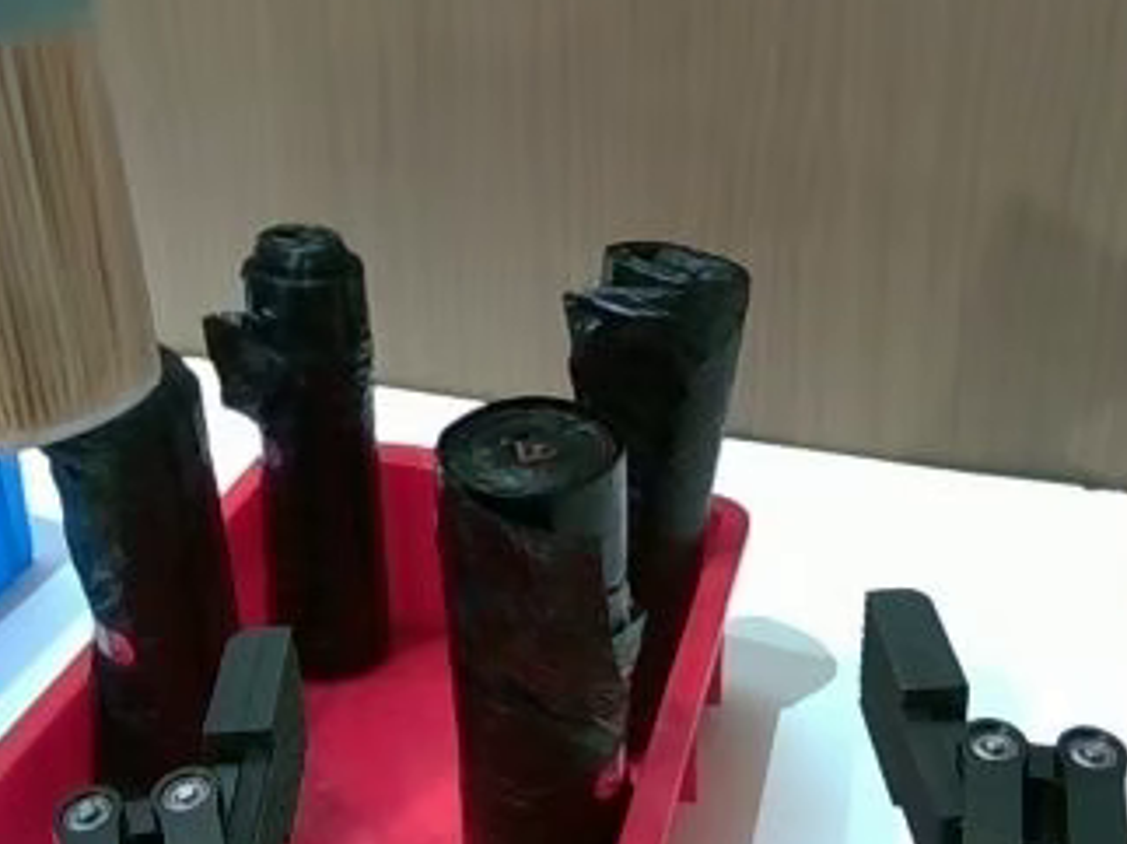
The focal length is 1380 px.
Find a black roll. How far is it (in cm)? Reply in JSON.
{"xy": [141, 499], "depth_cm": 35.2}
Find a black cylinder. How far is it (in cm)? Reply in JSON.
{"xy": [544, 628], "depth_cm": 31.7}
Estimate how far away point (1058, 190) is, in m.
0.564
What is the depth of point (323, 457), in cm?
45.7
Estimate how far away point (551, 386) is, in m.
0.671
